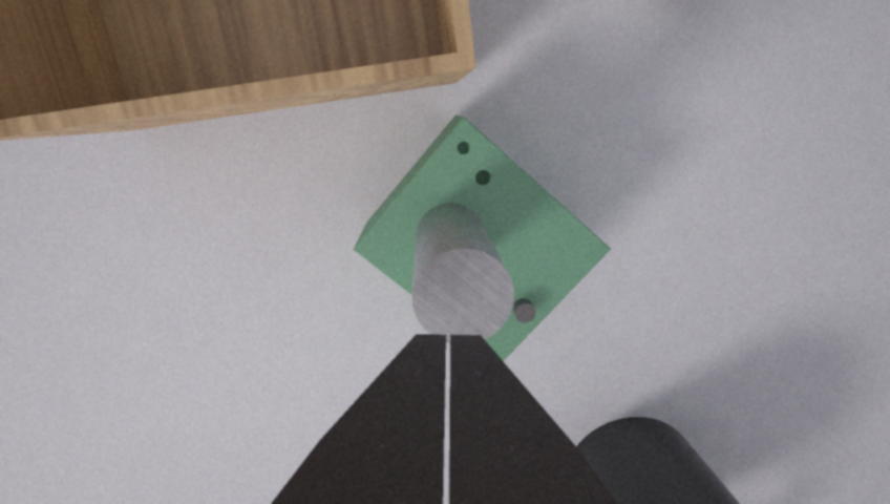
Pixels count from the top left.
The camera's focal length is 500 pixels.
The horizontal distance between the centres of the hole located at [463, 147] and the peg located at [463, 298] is 36 mm.
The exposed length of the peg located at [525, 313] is 6 mm.
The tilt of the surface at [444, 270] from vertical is 90 degrees.
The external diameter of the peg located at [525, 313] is 9 mm.
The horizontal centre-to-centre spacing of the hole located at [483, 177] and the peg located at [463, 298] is 28 mm.
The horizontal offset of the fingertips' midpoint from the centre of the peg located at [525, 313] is 46 mm.
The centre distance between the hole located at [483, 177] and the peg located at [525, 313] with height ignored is 59 mm.
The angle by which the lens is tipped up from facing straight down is 16 degrees.
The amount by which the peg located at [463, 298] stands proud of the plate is 69 mm.
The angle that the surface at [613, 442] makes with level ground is 88 degrees.
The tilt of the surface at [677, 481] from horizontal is 89 degrees.
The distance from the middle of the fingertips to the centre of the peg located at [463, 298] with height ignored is 6 mm.
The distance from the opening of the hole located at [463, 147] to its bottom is 5 mm.
